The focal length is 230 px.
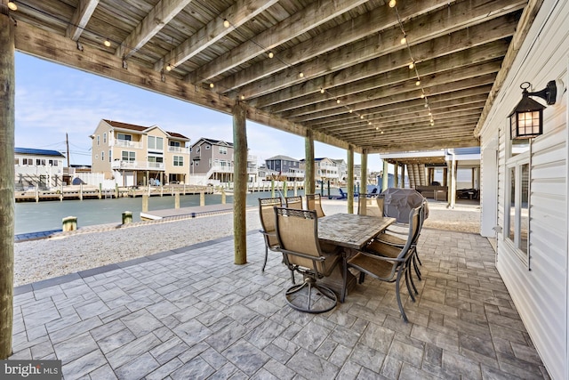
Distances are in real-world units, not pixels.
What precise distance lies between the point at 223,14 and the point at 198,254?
3580mm

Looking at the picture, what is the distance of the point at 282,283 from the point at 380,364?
152cm

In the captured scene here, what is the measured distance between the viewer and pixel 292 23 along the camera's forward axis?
2197 millimetres

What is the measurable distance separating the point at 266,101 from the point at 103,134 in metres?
23.4

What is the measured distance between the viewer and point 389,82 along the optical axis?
329cm

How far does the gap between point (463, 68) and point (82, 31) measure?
4.39 metres

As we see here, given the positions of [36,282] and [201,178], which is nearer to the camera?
[36,282]

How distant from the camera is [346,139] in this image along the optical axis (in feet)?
24.7

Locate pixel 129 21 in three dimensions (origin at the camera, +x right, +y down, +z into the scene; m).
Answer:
(-1.51, -1.63, 2.28)

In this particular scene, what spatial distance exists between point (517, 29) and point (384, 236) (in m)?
2.63

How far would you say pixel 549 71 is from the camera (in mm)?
1751

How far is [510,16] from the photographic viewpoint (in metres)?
2.16

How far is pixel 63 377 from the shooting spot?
155 cm

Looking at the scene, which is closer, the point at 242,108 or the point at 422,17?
the point at 422,17

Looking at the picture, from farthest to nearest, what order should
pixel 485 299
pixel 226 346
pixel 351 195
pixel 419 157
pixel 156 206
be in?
pixel 156 206, pixel 419 157, pixel 351 195, pixel 485 299, pixel 226 346

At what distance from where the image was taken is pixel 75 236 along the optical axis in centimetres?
568

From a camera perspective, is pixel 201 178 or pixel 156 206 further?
pixel 201 178

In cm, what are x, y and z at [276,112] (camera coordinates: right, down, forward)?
(-17, -157, 476)

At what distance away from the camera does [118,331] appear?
2037mm

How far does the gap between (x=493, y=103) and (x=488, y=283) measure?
2799 mm

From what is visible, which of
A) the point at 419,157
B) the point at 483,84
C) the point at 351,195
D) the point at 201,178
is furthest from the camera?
the point at 201,178

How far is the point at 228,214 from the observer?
382 inches

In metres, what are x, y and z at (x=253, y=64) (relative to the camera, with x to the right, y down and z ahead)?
(-0.42, -1.70, 3.18)
